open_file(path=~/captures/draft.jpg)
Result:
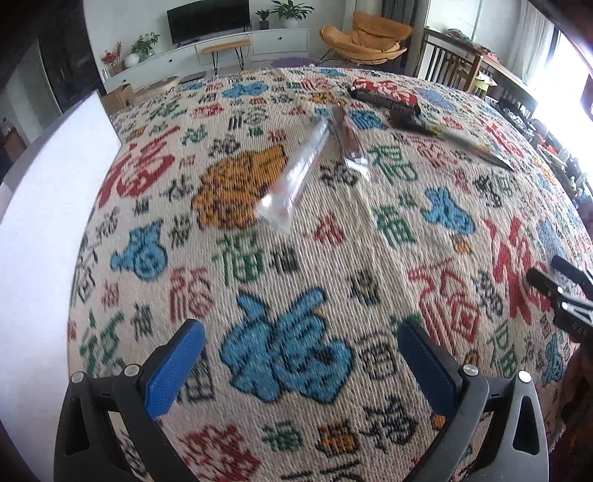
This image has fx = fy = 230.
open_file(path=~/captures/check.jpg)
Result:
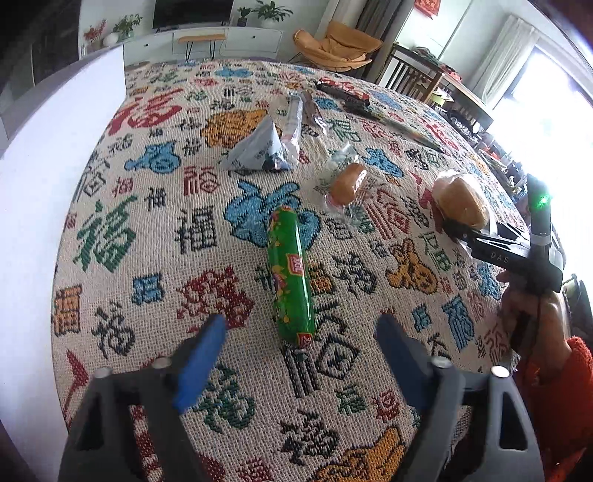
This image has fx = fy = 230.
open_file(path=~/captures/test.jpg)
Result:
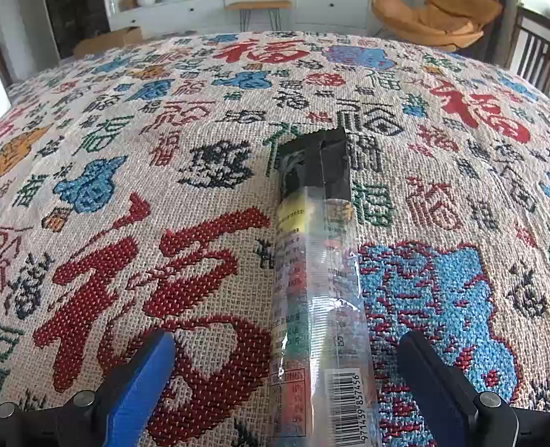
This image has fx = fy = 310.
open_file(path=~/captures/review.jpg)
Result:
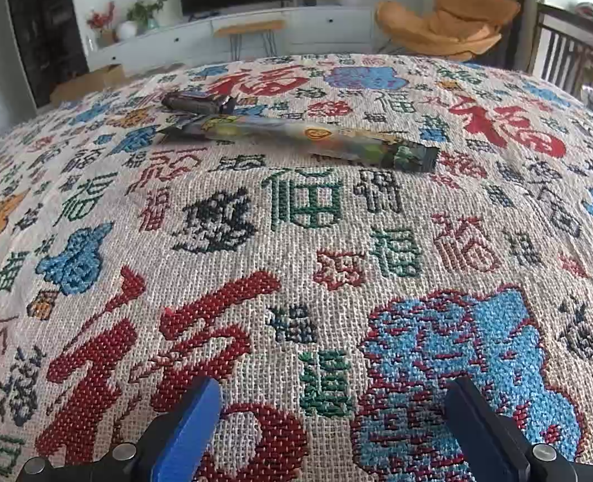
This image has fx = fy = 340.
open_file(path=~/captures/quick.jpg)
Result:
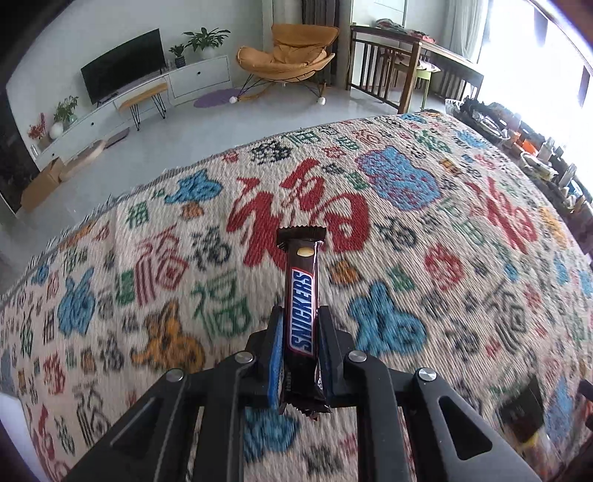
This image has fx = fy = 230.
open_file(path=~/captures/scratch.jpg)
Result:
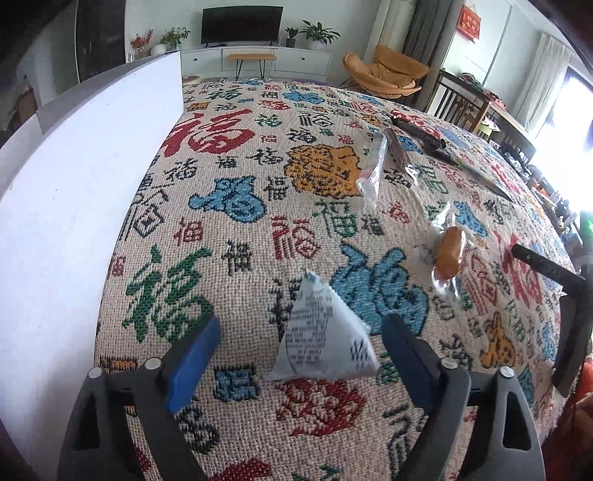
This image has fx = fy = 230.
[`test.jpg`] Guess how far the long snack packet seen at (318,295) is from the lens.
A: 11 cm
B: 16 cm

A

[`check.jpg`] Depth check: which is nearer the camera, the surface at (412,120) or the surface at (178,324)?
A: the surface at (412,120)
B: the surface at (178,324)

B

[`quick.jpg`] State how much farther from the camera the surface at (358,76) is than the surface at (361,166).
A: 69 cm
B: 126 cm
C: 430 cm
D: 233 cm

B

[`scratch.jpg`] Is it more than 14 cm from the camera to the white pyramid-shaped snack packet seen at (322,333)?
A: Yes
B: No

B

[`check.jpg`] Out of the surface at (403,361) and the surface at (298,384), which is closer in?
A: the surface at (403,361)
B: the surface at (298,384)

A

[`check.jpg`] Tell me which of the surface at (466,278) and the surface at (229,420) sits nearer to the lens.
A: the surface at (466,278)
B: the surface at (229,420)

B

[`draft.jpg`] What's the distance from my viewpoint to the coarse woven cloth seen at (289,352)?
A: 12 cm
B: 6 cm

A

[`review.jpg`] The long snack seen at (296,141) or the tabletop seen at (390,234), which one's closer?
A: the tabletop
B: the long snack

A

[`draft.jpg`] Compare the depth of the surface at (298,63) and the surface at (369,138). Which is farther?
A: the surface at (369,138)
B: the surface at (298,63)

B

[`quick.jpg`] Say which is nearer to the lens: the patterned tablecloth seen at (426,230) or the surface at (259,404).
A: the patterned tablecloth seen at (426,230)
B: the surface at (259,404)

B

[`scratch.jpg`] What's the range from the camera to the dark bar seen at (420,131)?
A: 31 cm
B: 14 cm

A

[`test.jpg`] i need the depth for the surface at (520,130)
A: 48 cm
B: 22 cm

B

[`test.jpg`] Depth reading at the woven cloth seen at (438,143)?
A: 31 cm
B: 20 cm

B

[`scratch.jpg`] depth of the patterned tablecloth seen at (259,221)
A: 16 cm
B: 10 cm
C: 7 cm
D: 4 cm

A

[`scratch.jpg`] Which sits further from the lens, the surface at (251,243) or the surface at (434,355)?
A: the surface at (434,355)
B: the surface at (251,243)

B

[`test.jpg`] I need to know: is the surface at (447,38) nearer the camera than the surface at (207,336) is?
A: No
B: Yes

A

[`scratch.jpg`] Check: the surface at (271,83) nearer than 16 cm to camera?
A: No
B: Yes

A

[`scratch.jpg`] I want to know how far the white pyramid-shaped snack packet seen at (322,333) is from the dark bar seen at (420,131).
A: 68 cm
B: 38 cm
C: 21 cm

B

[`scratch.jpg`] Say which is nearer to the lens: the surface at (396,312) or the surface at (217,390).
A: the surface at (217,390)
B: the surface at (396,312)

A

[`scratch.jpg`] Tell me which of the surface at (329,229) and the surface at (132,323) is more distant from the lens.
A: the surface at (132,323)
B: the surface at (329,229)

B

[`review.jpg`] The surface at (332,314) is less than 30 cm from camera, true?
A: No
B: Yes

B

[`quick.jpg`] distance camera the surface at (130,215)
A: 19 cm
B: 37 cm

A

